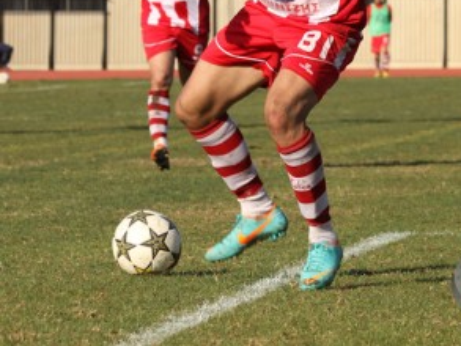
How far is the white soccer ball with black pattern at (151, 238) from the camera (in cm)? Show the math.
Edge pixels: (111, 242), (182, 242)
True span ≈ 31.8 cm
Span in the image = 182 − 111 = 71 px
Focal length ≈ 2650 px
Depth = focal length × true span / span in the image = 2650 × 31.8 / 71 = 1186.9 cm
